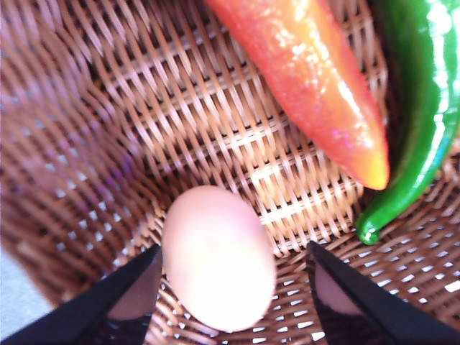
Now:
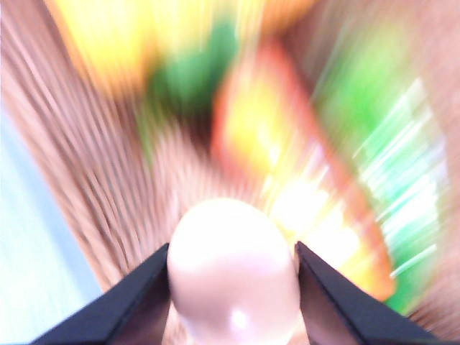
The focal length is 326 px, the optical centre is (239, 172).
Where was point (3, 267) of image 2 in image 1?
out of view
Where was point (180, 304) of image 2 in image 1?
moved
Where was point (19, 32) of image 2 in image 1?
out of view
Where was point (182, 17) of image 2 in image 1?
out of view
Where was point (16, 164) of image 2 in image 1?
out of view
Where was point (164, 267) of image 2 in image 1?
on the gripper
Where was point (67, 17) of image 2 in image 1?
out of view
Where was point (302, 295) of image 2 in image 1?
on the gripper
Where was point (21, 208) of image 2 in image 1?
out of view
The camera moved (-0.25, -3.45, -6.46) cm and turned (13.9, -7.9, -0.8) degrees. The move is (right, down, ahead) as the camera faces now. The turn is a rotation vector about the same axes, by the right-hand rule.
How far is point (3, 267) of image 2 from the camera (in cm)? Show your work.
In image 1: out of view, so can't triangulate
Depth by eye ~ 22.0 cm
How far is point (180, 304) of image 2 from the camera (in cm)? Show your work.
In image 1: it moved, so can't triangulate
Depth by eye ~ 9.7 cm
